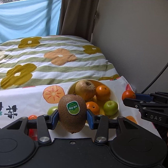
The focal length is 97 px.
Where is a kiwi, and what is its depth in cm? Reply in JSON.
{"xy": [72, 113], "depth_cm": 13.1}
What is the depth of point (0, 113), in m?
0.261
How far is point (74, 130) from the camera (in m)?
0.134
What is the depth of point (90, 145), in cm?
5.6
